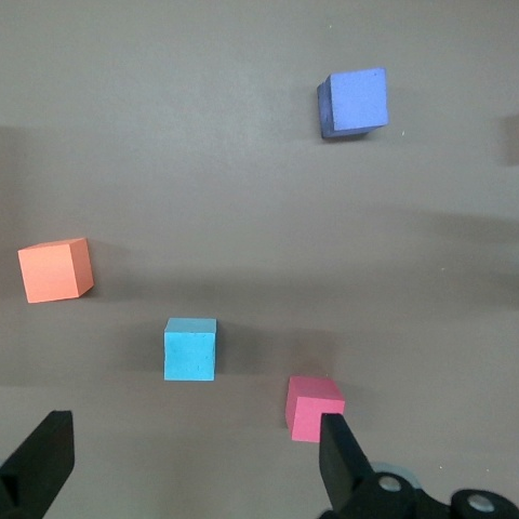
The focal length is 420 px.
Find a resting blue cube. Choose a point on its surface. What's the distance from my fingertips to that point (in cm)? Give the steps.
Where the fingertips would meet: pixel (198, 422), depth ≈ 16.4 cm
Resting blue cube: pixel (353, 97), depth ≈ 44.3 cm
Ahead = object depth - fingertip depth = 44.3 - 16.4 = 27.9 cm
Right of the fingertips ≈ 14.6 cm
Down from the fingertips ≈ -23.9 cm
Distance = √(ahead² + right² + down²) = √(27.9² + 14.6² + (-23.9)²) = 39.5 cm
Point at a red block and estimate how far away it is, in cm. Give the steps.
Position in the image: (314, 397)
Opposite edges: (312, 442), (317, 378)
Span in pixels = √((317 - 312)² + (442 - 378)²) = 64 px
Physical span ≈ 7.9 cm
Distance = focal length × physical span / span in pixels = 420 × 7.9 / 64 = 51.8 cm
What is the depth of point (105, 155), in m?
0.509
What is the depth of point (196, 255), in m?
0.531
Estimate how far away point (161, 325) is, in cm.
54.8
